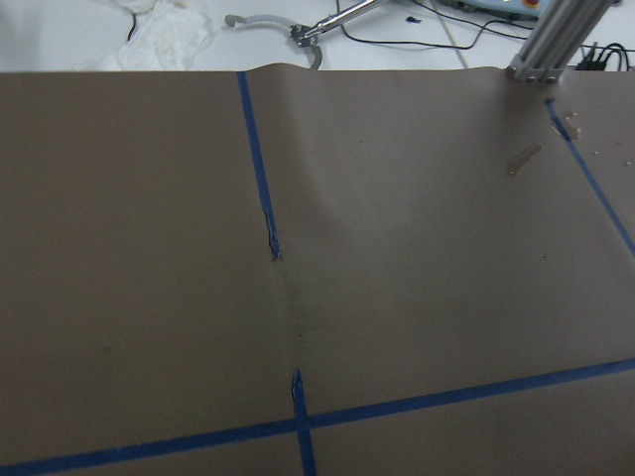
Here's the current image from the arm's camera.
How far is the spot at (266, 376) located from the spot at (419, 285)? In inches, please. 6.6 inches
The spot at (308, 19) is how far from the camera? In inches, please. 30.0 inches
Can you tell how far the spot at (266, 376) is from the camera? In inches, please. 14.7 inches
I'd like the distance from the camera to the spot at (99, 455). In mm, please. 327 millimeters
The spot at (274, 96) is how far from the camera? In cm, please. 52.5 centimeters
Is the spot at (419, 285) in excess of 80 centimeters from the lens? no
